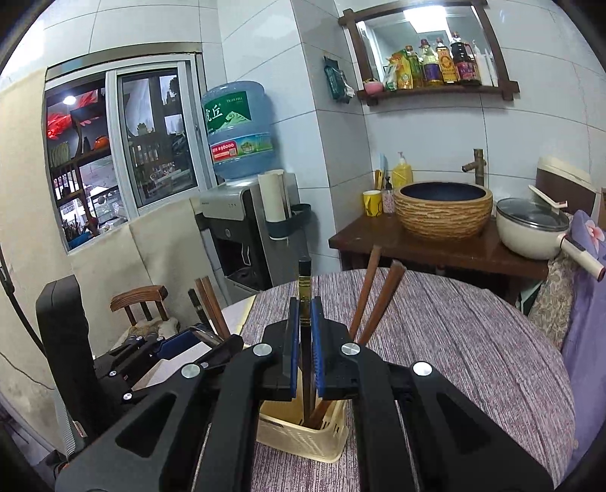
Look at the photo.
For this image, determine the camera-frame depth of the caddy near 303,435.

14.7 cm

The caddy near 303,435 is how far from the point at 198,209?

99.6 cm

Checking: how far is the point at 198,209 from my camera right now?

96.4 cm

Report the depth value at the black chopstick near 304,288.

12.8 cm

